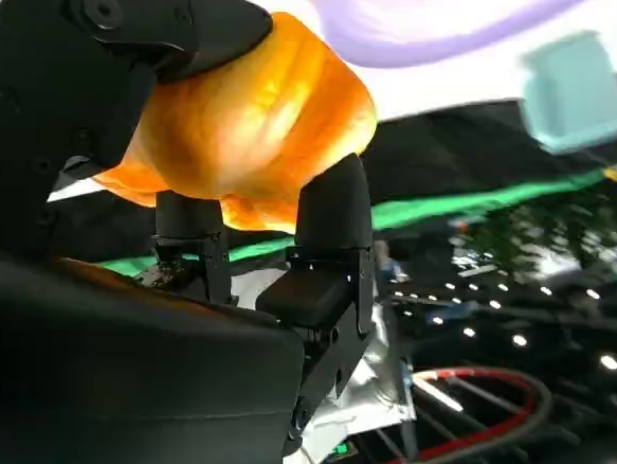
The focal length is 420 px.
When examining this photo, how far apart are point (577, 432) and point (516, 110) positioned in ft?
10.71

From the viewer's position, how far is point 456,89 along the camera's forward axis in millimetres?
457

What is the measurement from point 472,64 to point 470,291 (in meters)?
4.39

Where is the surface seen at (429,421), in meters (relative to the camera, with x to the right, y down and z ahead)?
(1.090, 1.713, 3.731)

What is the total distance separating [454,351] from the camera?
4.33 meters

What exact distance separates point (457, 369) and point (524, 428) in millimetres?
1074

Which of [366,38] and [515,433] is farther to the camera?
[515,433]

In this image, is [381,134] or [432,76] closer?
[432,76]

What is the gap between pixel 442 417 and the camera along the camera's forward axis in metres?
3.74

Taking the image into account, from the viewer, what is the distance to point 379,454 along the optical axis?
10.744 feet

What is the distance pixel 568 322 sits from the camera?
4007 millimetres

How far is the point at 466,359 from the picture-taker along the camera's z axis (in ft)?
14.01

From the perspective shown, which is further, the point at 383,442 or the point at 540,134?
the point at 383,442

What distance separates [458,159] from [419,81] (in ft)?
1.70

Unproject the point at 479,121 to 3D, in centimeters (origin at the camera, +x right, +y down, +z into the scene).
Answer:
(36.8, -23.8, 88.7)

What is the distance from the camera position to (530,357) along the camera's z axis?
405.5 cm

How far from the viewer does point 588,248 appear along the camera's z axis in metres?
3.77

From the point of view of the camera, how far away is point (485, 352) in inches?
166.36

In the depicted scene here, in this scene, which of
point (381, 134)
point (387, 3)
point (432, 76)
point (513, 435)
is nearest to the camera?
point (387, 3)

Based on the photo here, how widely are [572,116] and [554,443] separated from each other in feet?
11.86

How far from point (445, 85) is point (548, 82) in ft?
0.32

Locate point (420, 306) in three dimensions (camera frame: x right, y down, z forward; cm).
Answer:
(122.1, 81.6, 452.3)

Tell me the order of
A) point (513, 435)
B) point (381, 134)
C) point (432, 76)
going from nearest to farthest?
point (432, 76) < point (381, 134) < point (513, 435)
